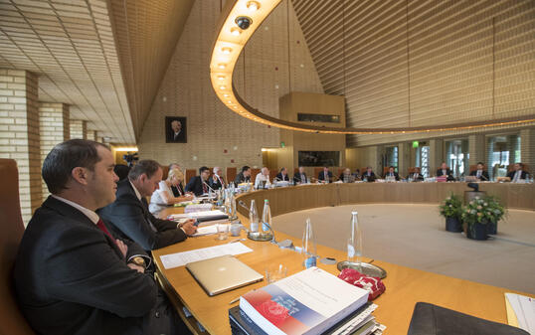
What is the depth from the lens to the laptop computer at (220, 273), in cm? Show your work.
Edge pixels: (185, 265), (263, 278)
Actual size across the line of sight ≈ 36.8 cm
Size in the image = √((263 − 185)² + (278 − 265)²) = 79 px
Focal length ≈ 250 px
Distance from the camera = focal length × actual size ÷ size in the image = 250 × 36.8 ÷ 79 = 116.5 cm
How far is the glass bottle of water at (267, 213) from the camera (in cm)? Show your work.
Edge pixels: (265, 199), (267, 231)
Actual size across the line of sight ≈ 23.9 cm
Size in the image = √((267 − 265)² + (231 − 199)²) = 32 px
Distance from the camera = focal length × actual size ÷ size in the image = 250 × 23.9 ÷ 32 = 186.7 cm
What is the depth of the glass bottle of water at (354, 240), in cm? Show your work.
Edge pixels: (354, 210), (354, 264)
Actual size across the line of sight ≈ 26.2 cm
Size in the image = 264 − 210 = 54 px
Distance from the camera = focal length × actual size ÷ size in the image = 250 × 26.2 ÷ 54 = 121.3 cm
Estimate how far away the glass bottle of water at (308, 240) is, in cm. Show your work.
Edge pixels: (307, 218), (311, 267)
Actual size across the line of sight ≈ 28.5 cm
Size in the image = √((311 − 307)² + (267 − 218)²) = 49 px
Distance from the camera = focal length × actual size ÷ size in the image = 250 × 28.5 ÷ 49 = 145.4 cm
